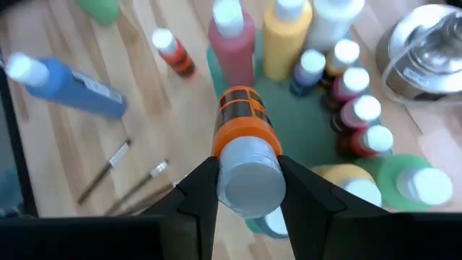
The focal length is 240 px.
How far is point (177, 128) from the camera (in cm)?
37.6
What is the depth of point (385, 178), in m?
0.198
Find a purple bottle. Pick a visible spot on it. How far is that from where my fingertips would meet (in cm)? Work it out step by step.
Where the fingertips would meet: at (252, 168), depth ≈ 10.9 cm
Purple bottle: at (308, 69), depth ≈ 26.3 cm
Ahead = object depth − fingertip depth = 26.3 − 10.9 = 15.4 cm
Right of the fingertips ≈ 7.8 cm
Down from the fingertips ≈ -8.5 cm
Straight-line distance = √(ahead² + right² + down²) = √(15.4² + 7.8² + (-8.5)²) = 19.2 cm
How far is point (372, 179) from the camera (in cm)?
19.9
